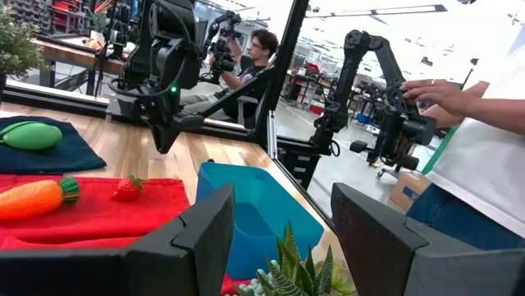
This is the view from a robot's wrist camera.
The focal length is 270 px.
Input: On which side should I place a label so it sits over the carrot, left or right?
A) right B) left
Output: B) left
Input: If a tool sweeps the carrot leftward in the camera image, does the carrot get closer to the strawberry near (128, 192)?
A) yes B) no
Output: B) no
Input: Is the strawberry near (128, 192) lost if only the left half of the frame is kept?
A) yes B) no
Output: B) no
